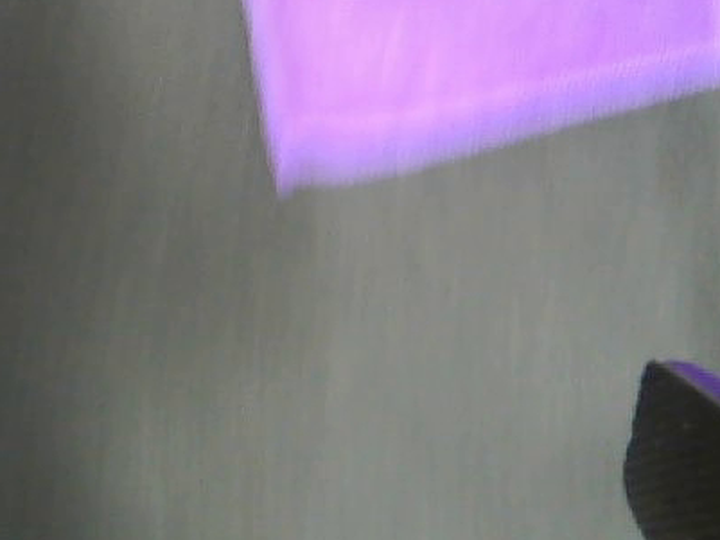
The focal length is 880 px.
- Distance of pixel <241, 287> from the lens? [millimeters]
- 283 mm
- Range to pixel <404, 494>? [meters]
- 0.320 m
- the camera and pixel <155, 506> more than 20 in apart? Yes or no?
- No
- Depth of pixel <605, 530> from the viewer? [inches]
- 14.3 in
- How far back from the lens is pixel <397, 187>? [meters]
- 0.303 m
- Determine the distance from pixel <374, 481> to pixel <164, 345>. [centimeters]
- 9.1 cm
